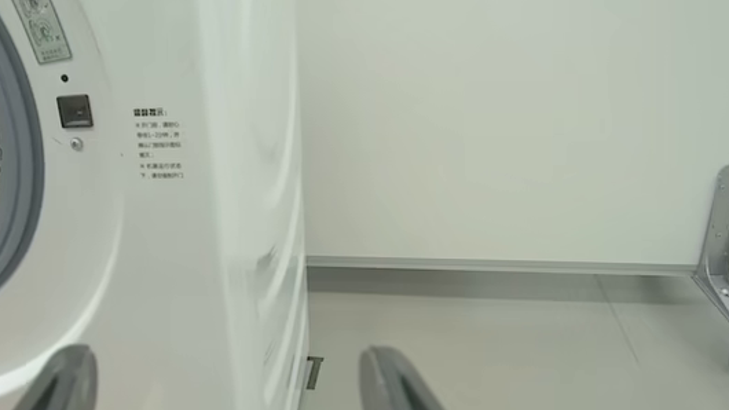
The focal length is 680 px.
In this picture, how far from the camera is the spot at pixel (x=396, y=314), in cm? It's roughly 110.1cm from the lens.
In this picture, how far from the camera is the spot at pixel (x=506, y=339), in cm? It's roughly 103.5cm from the lens.
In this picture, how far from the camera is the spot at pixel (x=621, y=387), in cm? It's roughly 93.0cm from the lens.
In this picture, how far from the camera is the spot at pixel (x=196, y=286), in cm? It's roughly 44.4cm from the lens.
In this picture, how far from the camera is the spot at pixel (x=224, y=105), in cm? It's roughly 42.9cm from the lens.
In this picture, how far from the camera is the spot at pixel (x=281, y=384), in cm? It's roughly 67.3cm from the lens.
